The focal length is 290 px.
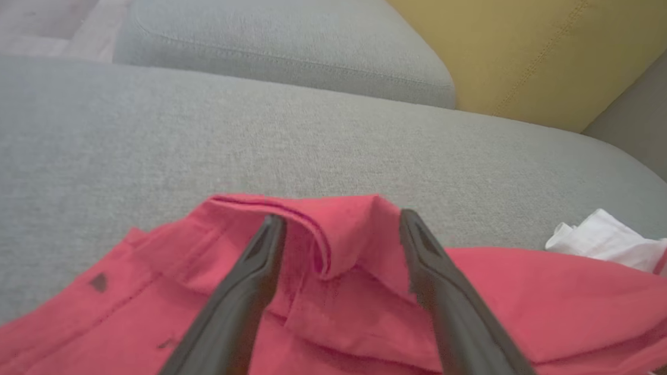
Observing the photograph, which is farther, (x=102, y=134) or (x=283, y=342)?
(x=102, y=134)

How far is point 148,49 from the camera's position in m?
0.357

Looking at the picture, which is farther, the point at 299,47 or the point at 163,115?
the point at 299,47

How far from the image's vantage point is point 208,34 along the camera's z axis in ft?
1.226

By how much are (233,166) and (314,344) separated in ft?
0.366

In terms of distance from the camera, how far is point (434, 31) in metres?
0.658

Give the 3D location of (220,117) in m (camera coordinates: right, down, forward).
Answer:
(-0.081, -0.050, 0.210)

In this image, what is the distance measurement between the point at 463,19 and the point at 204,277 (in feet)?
2.238

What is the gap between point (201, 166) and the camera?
0.170 m

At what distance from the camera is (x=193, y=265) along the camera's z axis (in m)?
0.116

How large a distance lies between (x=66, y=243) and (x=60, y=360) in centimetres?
5.3

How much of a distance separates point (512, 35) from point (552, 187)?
0.361m

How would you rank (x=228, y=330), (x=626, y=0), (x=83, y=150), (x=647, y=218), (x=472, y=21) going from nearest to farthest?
1. (x=228, y=330)
2. (x=83, y=150)
3. (x=647, y=218)
4. (x=626, y=0)
5. (x=472, y=21)

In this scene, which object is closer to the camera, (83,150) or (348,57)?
(83,150)

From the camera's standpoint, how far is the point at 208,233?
0.122 metres

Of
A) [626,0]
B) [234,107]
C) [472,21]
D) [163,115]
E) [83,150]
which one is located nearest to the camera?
[83,150]

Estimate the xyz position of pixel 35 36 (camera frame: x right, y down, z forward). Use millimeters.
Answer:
(-861, -437, 813)

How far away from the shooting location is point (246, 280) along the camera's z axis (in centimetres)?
7.6

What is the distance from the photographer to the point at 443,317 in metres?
0.069

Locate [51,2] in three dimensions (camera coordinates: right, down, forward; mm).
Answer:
(-957, -629, 954)

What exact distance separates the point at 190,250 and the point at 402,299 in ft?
0.303

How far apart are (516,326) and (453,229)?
7.1cm

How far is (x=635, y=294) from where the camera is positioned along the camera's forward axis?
5.12 inches
